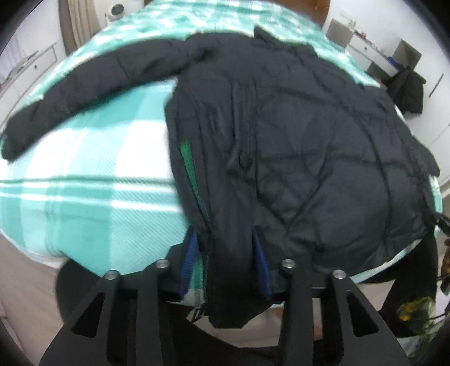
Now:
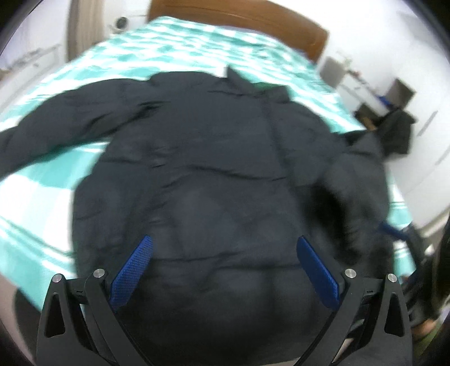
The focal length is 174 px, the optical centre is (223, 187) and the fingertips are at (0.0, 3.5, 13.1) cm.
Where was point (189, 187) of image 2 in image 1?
[280, 101]
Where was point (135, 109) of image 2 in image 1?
[195, 52]
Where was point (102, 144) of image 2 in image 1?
[168, 80]
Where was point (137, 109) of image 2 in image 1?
[199, 52]
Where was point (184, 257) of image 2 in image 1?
[297, 152]
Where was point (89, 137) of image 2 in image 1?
[149, 77]
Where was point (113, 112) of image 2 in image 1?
[171, 55]
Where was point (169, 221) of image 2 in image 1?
[274, 125]
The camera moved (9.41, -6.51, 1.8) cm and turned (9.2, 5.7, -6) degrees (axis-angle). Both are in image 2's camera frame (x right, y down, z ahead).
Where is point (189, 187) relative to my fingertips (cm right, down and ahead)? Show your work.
In image 1: (280, 101)
Lens distortion: too large to triangulate
Depth by eye ≈ 18.4 cm
Right of the camera = (x − centre x) × depth ÷ focal length = (189 − 223) × 18.4 ÷ 174 = -3.6 cm
Down from the camera = (y − centre y) × depth ÷ focal length = (187 − 187) × 18.4 ÷ 174 = 0.0 cm
Offset = (right, down, depth) − fingertips = (-3.6, 0.0, 18.4) − (0.0, 3.5, 13.1) = (-3.6, -3.5, 5.3) cm
Would closing now pinch that exact spot? no
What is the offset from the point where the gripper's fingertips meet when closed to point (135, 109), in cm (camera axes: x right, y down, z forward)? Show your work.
In image 1: (195, 52)
Lens distortion: too large to triangulate
Depth by eye ≈ 22.5 cm
Right of the camera ≈ -13.6 cm
Down from the camera ≈ -12.0 cm
Offset = (right, down, depth) − fingertips = (-13.6, -12.0, 22.5) − (0.0, 3.5, 13.1) = (-13.6, -15.5, 9.4) cm
Would closing now pinch that exact spot? no
